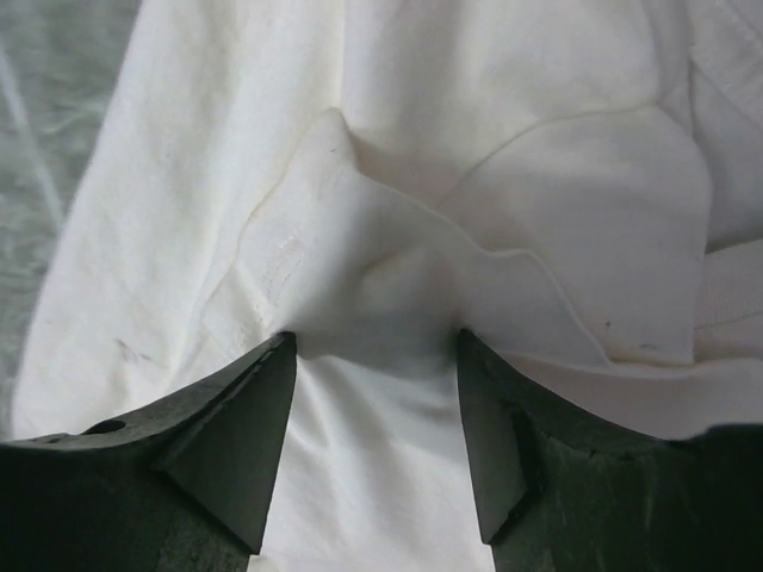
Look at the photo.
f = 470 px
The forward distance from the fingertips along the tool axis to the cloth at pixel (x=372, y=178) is 2.1 centimeters.
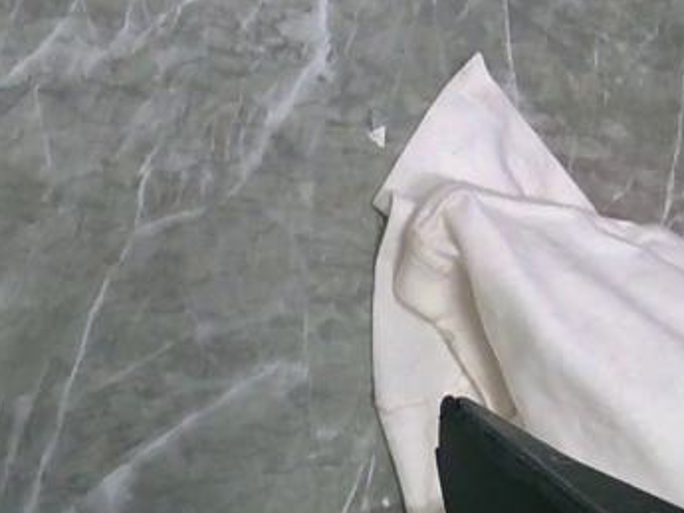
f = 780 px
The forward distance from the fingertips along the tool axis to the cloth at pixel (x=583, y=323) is 11.2 centimeters.
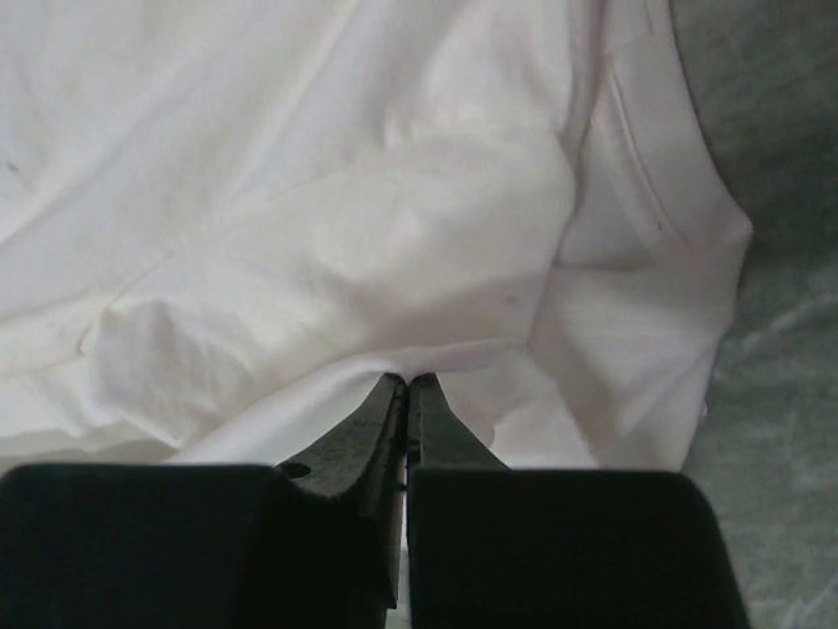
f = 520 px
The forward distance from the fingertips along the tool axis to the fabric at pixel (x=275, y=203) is 7.0 centimeters.
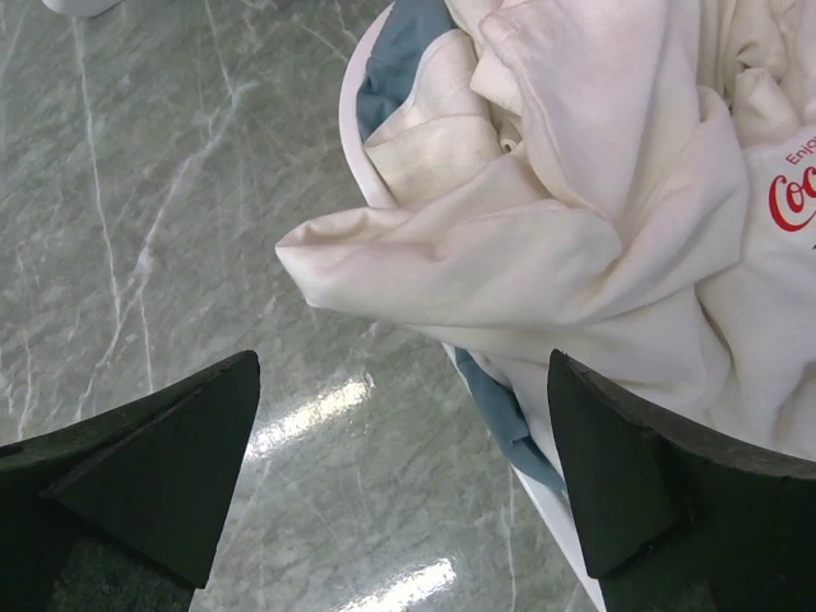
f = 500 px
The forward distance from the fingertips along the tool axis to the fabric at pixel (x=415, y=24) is 16.9 centimeters.
